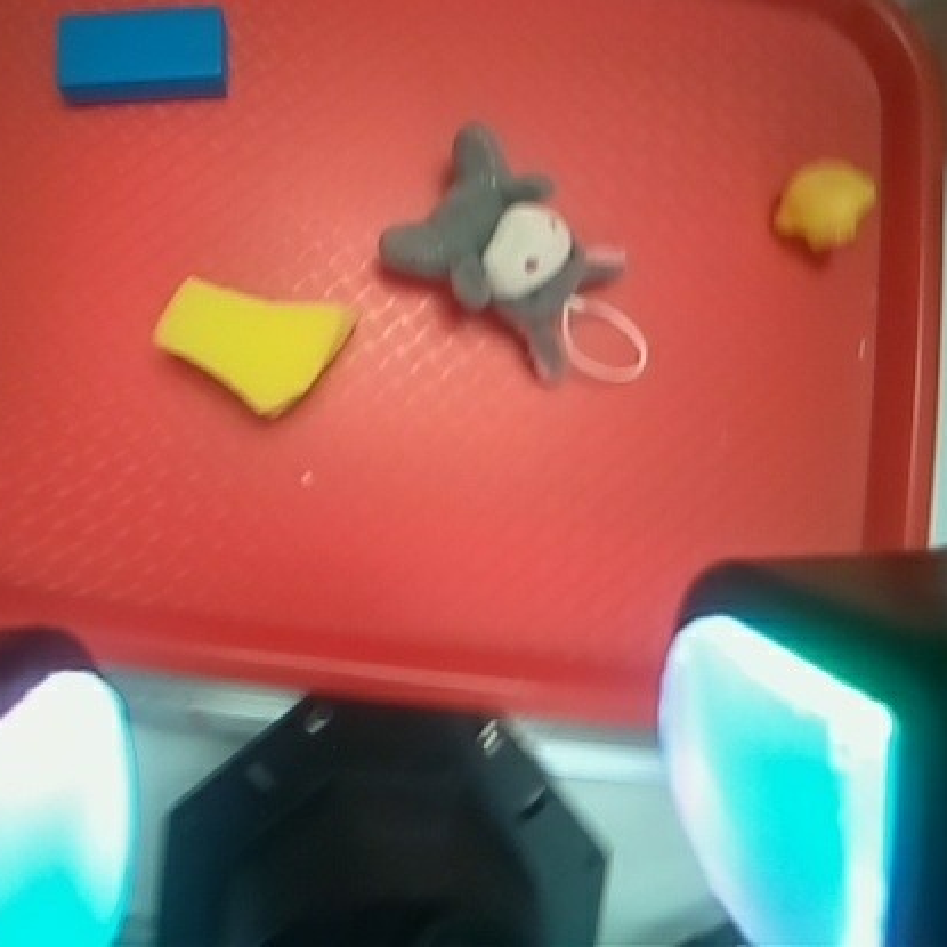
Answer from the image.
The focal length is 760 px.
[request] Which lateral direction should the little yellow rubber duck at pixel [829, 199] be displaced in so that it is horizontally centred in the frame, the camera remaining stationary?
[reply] left
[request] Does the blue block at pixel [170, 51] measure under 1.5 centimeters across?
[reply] nope
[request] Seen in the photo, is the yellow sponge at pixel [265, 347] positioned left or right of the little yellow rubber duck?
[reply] left
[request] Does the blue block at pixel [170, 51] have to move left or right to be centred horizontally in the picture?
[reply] right
